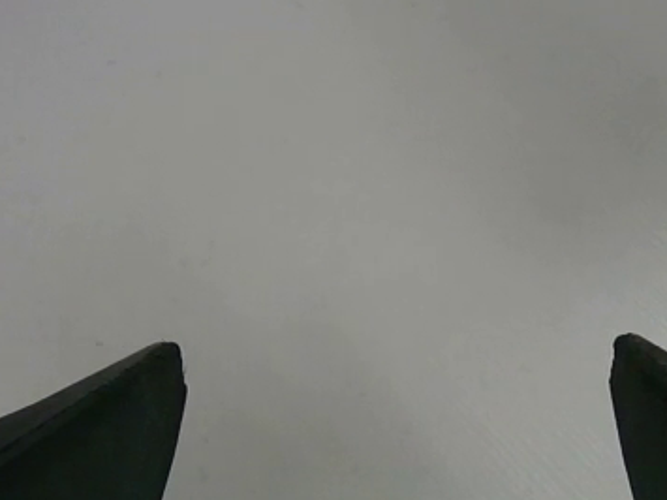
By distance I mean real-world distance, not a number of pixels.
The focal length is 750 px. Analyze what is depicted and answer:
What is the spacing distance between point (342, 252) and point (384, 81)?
94mm

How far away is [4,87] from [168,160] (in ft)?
0.397

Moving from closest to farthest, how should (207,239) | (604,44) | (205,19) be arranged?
(604,44) < (207,239) < (205,19)

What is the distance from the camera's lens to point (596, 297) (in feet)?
1.129

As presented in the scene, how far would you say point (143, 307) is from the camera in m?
0.411

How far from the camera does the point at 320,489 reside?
1.198 ft

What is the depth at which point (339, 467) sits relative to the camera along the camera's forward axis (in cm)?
36.5

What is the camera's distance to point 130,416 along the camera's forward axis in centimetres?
12.6

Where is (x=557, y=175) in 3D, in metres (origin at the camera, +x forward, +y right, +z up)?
(0.360, 0.111, 0.037)

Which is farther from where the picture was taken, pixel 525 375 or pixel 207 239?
pixel 207 239

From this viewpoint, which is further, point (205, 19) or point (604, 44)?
point (205, 19)

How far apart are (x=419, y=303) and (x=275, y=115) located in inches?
5.16

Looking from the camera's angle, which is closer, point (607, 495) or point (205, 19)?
point (607, 495)

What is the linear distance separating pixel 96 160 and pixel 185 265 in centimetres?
8.5

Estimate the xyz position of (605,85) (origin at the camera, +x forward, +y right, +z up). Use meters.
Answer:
(0.362, 0.137, 0.083)

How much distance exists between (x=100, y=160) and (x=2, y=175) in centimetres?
6.2

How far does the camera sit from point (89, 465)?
11.1 centimetres

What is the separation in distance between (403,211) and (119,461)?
273mm

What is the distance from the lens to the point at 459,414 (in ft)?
1.156

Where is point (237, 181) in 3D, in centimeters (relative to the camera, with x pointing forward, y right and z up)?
(41.0, -5.0, 3.7)

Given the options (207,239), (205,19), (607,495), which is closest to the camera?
(607,495)

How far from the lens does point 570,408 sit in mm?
338

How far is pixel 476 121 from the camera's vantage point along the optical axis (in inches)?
14.87
